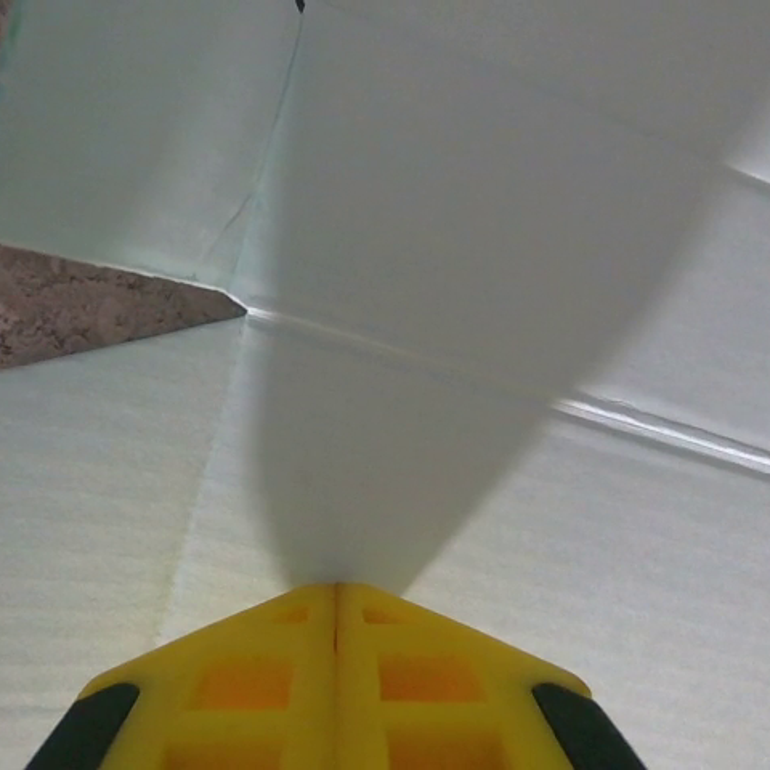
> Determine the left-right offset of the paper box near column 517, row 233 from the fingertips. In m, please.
0.026 m right
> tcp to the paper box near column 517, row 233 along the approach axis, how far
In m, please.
0.023 m
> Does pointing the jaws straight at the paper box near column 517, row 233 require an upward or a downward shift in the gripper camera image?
Up
